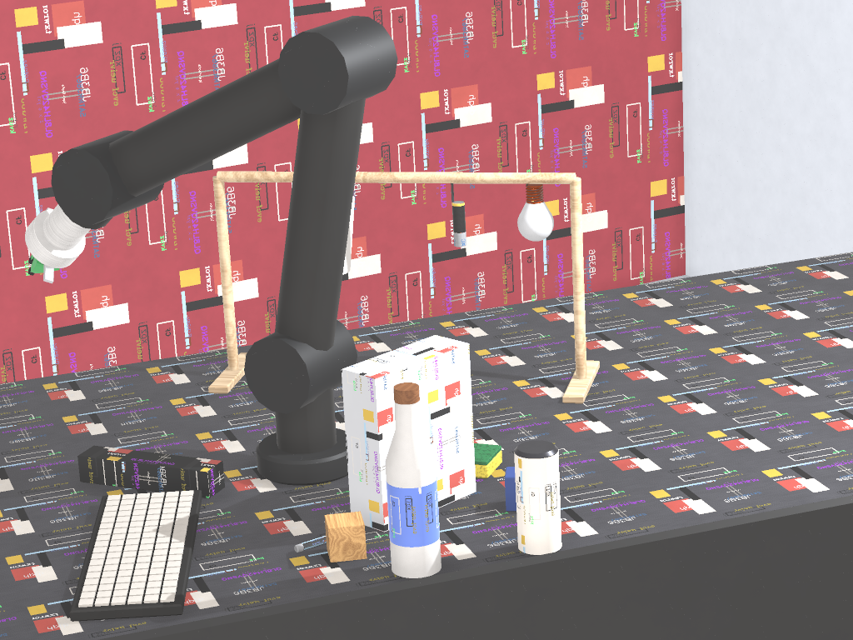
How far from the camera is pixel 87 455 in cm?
301.5

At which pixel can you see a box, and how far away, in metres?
(150, 471), 2.974 metres

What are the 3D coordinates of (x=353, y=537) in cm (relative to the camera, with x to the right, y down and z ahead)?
(-8.8, 26.4, 272.4)

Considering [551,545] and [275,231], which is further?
[275,231]

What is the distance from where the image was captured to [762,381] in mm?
3274

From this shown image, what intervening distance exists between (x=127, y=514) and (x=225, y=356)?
67.9cm

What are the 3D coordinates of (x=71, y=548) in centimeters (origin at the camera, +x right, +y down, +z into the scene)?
(-44.5, 28.6, 281.2)

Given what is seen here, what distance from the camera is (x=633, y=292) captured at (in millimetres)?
3726

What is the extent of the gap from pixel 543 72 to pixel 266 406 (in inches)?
146.90

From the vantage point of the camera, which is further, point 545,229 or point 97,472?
point 545,229

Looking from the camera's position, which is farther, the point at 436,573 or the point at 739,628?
the point at 436,573

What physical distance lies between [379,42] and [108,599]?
76.7cm

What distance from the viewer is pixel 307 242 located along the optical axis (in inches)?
113.40

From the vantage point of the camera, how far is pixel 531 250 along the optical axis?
6.695 metres

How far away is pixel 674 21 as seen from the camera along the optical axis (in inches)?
265.24

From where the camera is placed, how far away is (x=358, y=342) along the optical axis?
3547 millimetres

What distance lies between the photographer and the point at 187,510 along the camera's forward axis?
286.8cm

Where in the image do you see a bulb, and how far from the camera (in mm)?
[535, 215], 3220 mm

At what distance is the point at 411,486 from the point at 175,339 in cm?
364.1
